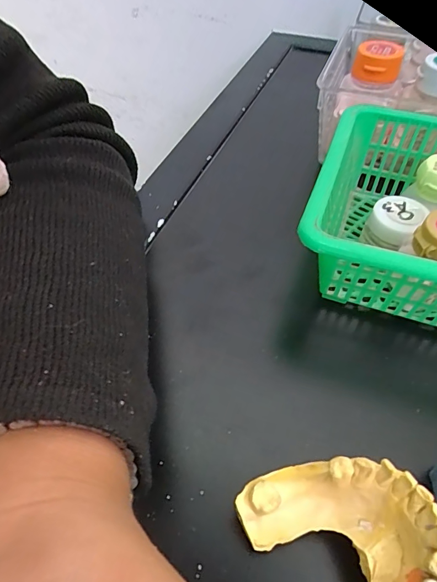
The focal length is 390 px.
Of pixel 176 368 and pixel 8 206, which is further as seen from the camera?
pixel 176 368

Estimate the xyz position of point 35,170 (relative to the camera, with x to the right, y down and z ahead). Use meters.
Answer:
(-0.078, -0.052, 0.165)

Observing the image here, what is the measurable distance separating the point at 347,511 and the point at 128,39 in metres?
0.673

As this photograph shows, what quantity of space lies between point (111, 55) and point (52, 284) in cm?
62.6

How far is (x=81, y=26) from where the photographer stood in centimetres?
65.5

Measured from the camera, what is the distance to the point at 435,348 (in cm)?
20.7

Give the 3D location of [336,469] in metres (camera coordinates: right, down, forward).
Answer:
(0.041, 0.062, 0.135)

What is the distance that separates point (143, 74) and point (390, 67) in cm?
49.6

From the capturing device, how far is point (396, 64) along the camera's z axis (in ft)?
0.793

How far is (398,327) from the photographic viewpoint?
8.22 inches

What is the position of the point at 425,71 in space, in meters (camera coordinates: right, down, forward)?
(0.125, -0.133, 0.235)

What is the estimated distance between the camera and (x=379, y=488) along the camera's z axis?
0.132 metres

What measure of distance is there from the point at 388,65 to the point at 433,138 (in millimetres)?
53

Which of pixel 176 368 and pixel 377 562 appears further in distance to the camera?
pixel 176 368

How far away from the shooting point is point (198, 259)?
24.0 centimetres

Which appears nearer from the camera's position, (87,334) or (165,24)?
(87,334)

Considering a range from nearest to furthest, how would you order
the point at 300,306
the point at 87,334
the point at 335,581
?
1. the point at 335,581
2. the point at 87,334
3. the point at 300,306

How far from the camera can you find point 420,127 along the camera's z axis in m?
0.234

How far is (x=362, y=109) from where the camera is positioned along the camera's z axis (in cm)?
23.5

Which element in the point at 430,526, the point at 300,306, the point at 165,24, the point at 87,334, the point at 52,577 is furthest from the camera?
the point at 165,24

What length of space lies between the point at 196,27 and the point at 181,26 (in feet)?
0.136

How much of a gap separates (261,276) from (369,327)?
66 mm

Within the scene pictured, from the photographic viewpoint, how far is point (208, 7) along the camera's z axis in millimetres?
370
